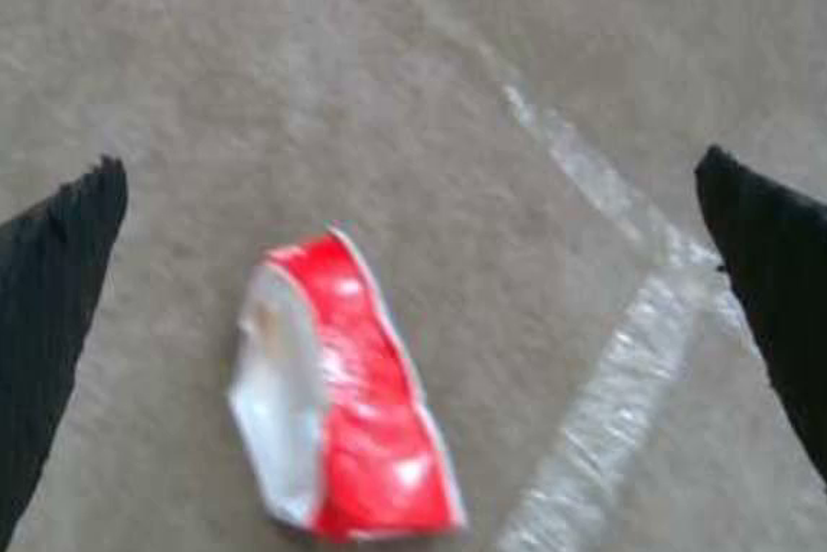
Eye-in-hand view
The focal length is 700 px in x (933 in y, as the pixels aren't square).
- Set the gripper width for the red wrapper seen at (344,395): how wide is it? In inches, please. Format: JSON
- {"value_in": 4.1}
